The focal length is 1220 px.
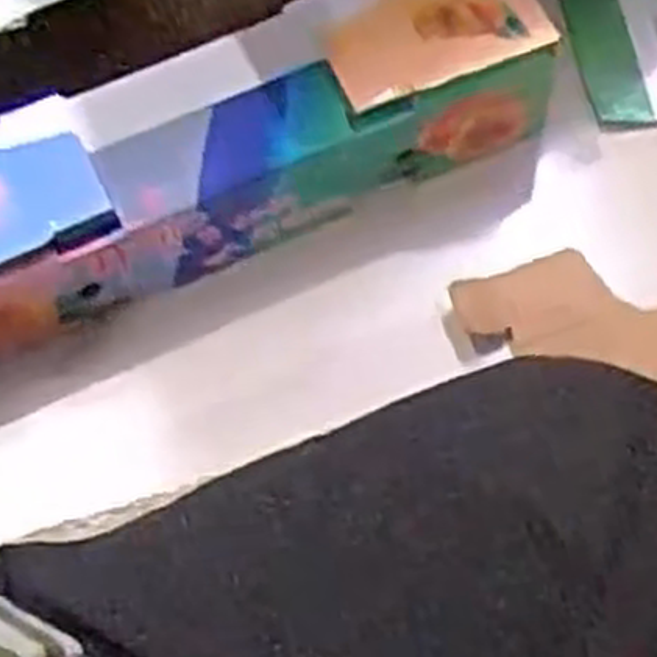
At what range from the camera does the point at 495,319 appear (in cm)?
72.1

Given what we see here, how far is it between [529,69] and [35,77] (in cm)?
29.5

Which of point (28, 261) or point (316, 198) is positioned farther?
point (316, 198)

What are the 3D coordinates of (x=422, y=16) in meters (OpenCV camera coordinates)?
(0.054, -0.179, 0.705)

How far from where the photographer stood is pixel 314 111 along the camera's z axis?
27.78 inches

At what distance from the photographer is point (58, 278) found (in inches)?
26.94

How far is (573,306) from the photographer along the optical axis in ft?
2.33

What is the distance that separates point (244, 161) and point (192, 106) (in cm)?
4.4

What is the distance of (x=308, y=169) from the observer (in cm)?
72.5

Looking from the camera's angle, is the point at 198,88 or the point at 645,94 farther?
the point at 645,94

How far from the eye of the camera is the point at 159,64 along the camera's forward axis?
71.5 centimetres

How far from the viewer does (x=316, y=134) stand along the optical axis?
2.316 feet

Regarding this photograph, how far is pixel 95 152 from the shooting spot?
690 mm

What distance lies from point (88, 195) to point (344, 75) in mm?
156

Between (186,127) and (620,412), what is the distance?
1.025 feet

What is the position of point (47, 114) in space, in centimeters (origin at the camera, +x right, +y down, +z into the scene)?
(-15.6, -11.9, 70.1)

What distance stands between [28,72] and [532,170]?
1.017ft

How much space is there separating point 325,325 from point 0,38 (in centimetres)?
24.9

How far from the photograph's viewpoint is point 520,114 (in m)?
0.77

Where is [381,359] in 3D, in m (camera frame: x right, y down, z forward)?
(0.033, 0.019, 0.764)
